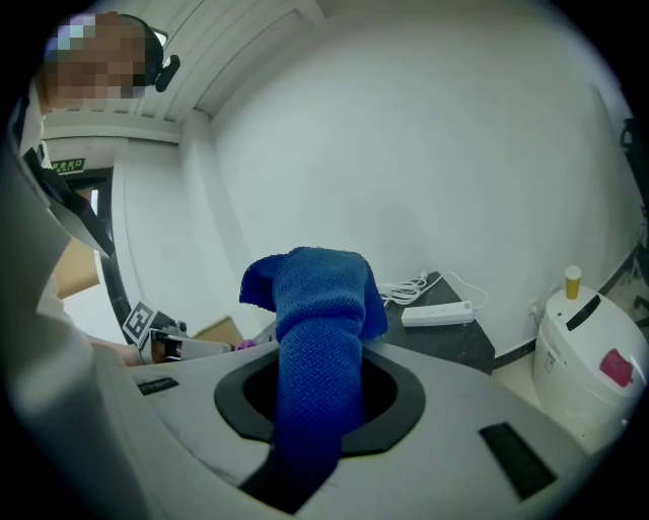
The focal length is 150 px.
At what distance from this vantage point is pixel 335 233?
1093 millimetres

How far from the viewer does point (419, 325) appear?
1.822ft

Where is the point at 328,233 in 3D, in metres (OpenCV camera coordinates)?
(0.025, -0.199, 1.110)

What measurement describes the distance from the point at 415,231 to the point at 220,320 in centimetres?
176.8

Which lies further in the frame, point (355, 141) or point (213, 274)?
point (213, 274)

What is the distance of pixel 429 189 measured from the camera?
824mm

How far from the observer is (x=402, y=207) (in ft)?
2.984

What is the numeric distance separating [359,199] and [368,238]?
27.0 centimetres

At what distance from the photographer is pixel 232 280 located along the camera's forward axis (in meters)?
1.236

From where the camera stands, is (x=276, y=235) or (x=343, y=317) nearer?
(x=343, y=317)

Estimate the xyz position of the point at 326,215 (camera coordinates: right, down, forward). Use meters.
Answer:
(0.010, -0.323, 1.089)

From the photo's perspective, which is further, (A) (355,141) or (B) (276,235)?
(B) (276,235)

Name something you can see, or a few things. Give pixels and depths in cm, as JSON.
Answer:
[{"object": "cloth", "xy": [322, 315], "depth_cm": 7.6}, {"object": "power strip", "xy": [435, 315], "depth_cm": 51.0}]

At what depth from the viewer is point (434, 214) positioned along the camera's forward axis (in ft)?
2.777

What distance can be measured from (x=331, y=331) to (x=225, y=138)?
7.080ft

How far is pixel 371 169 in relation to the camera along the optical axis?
916 millimetres

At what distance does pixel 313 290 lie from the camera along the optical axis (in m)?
0.083

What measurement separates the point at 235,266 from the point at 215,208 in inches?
23.39
